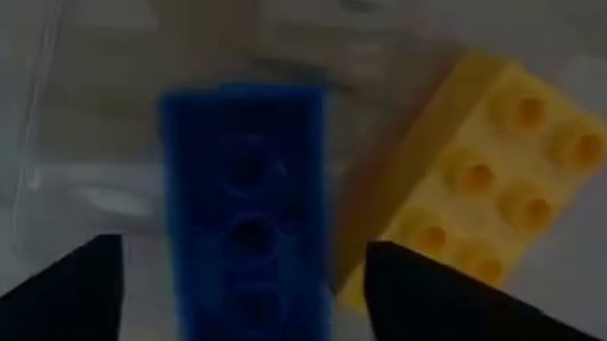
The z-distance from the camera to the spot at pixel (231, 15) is 14.3 cm.
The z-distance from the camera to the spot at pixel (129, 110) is 14.6 cm.
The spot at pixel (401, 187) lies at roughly 14.4 cm from the camera.
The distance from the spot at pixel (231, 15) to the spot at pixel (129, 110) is 3.4 cm.
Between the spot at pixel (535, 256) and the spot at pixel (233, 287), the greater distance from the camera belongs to the spot at pixel (535, 256).
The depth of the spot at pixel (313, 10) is 14.6 cm.
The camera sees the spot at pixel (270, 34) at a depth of 14.6 cm.
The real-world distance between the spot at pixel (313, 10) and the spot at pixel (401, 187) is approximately 4.6 cm.
